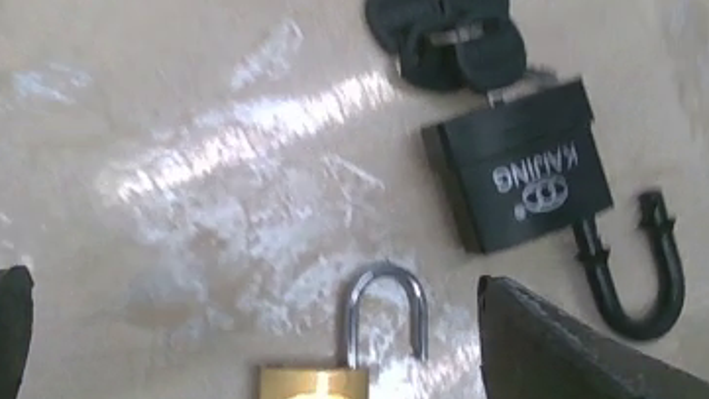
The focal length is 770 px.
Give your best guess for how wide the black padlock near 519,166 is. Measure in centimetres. 5.3 cm or so.
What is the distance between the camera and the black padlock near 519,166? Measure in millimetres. The depth is 252 mm.
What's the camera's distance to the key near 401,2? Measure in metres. 0.271 m.
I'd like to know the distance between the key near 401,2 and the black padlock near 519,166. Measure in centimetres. 7.1 cm or so.
